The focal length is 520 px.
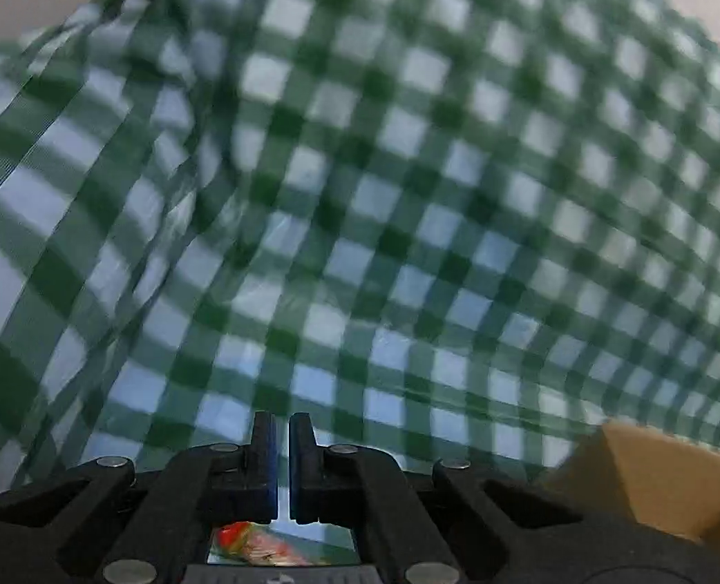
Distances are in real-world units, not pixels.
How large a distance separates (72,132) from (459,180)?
31.0 centimetres

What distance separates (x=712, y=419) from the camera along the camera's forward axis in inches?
22.64

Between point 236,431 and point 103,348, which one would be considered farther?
point 236,431

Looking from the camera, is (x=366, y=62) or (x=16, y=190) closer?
(x=16, y=190)

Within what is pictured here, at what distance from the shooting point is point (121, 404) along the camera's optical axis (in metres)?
0.31

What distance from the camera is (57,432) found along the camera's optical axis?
22.6 cm

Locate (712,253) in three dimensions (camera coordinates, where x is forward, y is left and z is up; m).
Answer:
(0.490, -0.410, 0.044)

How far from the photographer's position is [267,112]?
39.7cm

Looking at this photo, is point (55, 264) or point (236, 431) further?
point (236, 431)

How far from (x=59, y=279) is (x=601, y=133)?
454 millimetres

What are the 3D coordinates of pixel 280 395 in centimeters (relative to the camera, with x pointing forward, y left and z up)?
(37.6, 5.8, -7.8)

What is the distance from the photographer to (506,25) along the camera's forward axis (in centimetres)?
39.4

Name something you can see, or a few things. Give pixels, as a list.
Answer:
- cardboard box (705, 502)

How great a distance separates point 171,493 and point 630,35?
0.52 meters

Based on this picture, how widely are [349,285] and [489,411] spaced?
17.5 centimetres

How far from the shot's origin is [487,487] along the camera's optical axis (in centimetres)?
8.9

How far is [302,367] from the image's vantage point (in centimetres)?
40.7

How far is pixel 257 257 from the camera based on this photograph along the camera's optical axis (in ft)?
1.41
